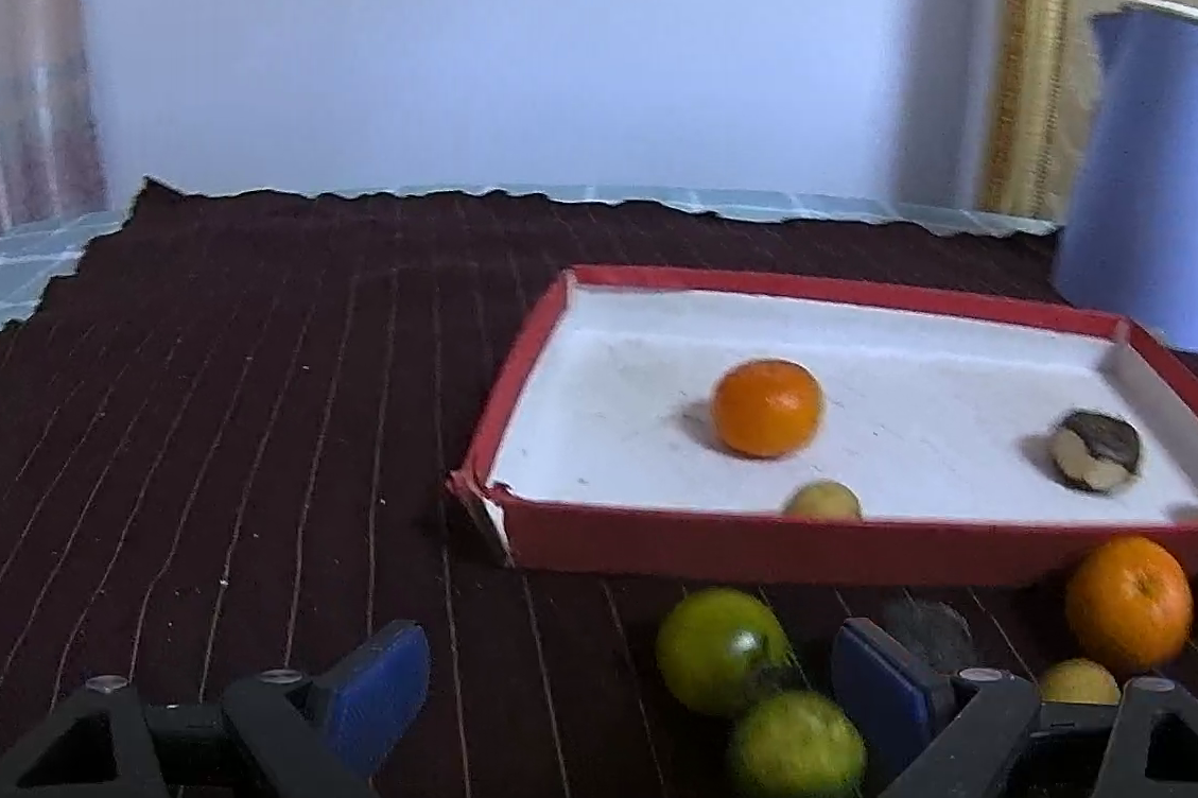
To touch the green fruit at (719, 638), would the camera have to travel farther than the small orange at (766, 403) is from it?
No.
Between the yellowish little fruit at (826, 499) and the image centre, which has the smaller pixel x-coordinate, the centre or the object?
The centre.
